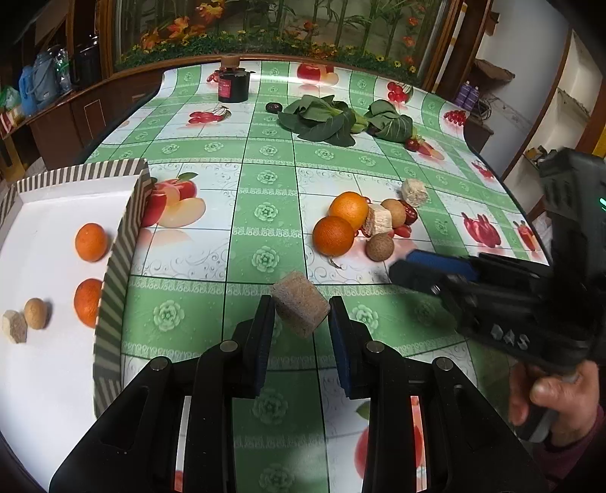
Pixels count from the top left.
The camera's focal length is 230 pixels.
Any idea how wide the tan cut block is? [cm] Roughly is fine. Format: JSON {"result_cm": 3}
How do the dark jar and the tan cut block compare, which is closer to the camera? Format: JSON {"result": "tan cut block"}
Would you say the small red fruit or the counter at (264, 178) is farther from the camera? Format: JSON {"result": "small red fruit"}
